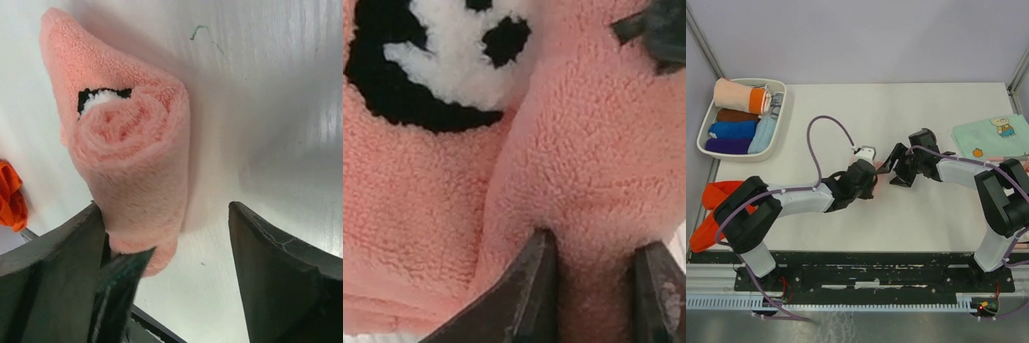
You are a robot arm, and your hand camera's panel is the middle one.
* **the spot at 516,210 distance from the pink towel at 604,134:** 2.4 cm
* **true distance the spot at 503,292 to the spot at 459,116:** 6.2 cm
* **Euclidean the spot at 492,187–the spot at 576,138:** 2.4 cm
